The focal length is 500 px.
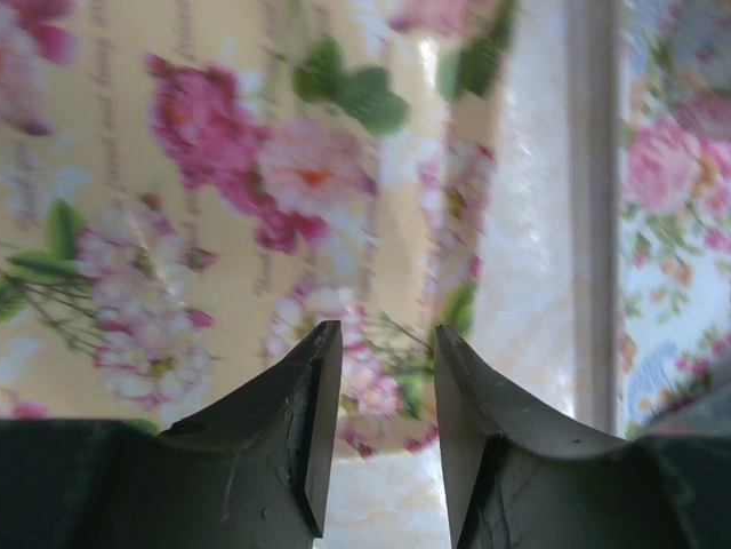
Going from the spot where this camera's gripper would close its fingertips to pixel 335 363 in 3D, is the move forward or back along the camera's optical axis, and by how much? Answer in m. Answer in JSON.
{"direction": "back", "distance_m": 0.024}

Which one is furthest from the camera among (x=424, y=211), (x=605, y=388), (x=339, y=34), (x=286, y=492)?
(x=605, y=388)

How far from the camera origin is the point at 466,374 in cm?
10.0

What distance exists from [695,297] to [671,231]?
36 millimetres

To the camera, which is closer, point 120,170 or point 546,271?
point 120,170

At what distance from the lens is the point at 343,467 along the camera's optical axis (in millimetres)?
207

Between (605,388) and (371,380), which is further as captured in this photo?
(605,388)

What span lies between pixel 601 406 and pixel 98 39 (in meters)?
0.231

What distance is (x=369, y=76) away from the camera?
0.148 m

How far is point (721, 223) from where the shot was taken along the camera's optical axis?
19.0 cm

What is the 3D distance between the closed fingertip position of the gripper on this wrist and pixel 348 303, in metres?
0.030

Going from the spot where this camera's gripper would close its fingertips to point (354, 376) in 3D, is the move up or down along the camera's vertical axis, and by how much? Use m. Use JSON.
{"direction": "down", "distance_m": 0.019}

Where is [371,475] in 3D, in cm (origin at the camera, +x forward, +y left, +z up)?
(21.1, -0.3, -8.6)

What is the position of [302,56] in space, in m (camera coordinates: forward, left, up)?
(0.143, 0.018, 0.063)

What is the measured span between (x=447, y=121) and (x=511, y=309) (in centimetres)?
7.8

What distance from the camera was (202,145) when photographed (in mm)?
147

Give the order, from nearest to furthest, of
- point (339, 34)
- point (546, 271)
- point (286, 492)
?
point (286, 492) < point (339, 34) < point (546, 271)

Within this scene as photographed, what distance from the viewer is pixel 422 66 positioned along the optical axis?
0.150 m

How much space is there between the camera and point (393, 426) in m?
0.193

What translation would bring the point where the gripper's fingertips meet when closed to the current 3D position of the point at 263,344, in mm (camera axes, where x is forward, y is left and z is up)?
(26, 42, -5)

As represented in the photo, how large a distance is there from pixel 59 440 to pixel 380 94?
0.137 meters

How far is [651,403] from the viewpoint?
0.720 feet

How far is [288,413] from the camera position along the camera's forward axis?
82 mm

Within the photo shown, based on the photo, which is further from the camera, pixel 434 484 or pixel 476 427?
pixel 434 484

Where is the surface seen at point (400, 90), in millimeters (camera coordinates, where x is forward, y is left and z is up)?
(151, -11, 56)

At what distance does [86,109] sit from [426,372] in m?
0.142

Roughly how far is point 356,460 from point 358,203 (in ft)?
0.361
